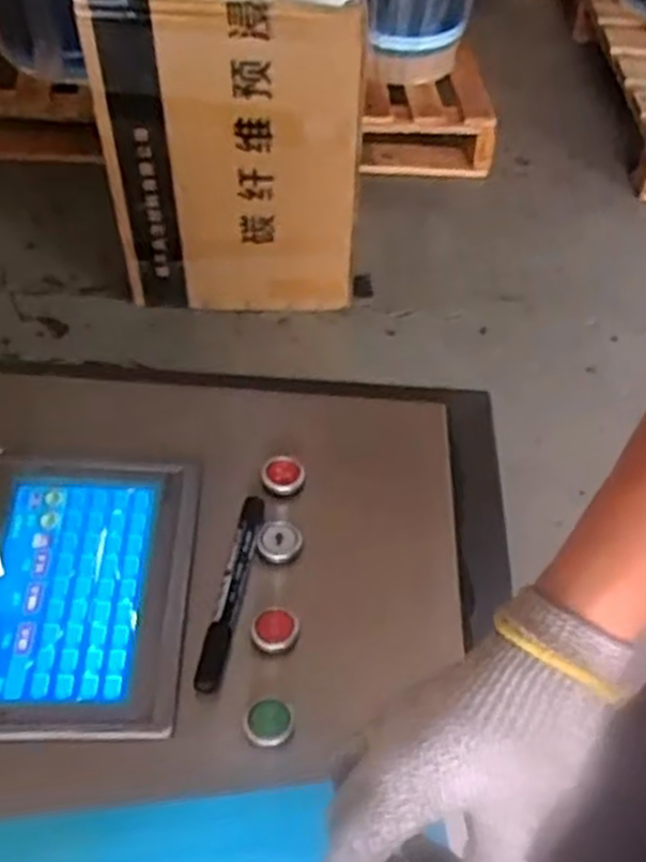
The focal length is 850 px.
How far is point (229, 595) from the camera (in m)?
0.532
